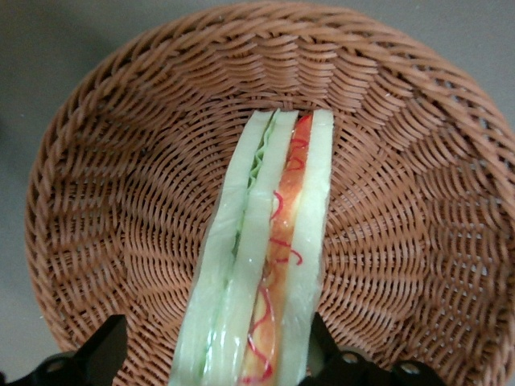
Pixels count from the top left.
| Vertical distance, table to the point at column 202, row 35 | 2.1 inches |
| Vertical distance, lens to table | 8.3 inches |
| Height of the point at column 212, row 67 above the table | 1.4 inches |
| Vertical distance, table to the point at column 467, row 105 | 2.1 inches |
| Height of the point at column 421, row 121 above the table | 1.5 inches |
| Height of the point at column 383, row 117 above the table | 1.0 inches |
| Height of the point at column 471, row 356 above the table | 1.9 inches |
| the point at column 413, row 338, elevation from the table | 0.8 inches |
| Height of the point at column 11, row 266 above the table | 0.0 inches |
